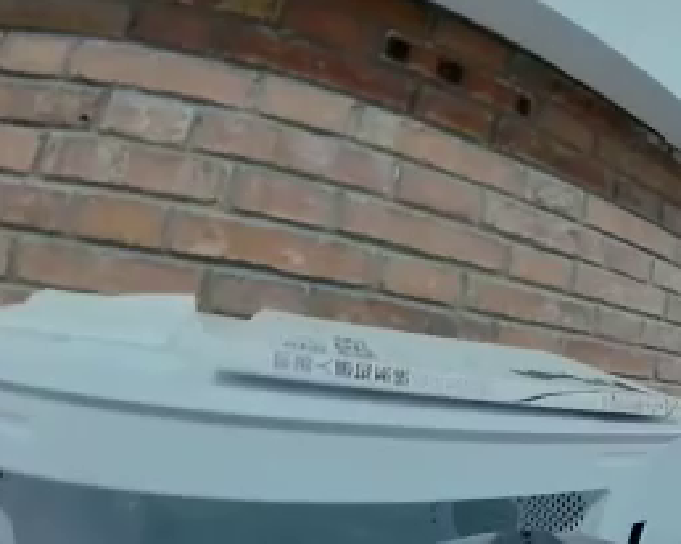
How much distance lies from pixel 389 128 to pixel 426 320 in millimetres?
251

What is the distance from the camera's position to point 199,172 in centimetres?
49.1

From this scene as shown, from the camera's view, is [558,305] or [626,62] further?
[558,305]

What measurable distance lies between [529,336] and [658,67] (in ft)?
1.431

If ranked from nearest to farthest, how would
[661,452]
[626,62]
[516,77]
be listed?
[661,452] → [626,62] → [516,77]

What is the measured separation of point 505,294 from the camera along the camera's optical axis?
523 mm

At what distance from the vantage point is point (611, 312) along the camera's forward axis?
0.543m

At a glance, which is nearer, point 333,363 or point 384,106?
point 333,363

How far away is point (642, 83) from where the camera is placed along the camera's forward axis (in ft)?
1.392

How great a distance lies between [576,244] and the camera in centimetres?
53.6

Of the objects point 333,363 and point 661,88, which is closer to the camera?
point 333,363

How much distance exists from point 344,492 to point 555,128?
0.591 meters

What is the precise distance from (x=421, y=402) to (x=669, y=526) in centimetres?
16.1

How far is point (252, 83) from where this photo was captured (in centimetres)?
49.8

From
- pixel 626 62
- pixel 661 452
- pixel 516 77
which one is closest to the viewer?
pixel 661 452

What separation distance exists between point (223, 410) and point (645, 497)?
0.672 feet

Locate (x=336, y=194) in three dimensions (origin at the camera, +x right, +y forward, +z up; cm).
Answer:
(-0.6, 50.4, 9.3)

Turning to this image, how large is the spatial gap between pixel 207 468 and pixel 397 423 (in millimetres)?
65

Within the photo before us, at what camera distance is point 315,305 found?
0.499 m

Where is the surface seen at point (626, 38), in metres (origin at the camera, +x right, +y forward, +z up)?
(0.333, 0.398, 0.328)

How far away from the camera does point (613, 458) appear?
141 millimetres

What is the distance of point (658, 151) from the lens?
0.554m

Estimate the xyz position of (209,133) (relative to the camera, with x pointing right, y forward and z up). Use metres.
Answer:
(-0.156, 0.493, 0.159)
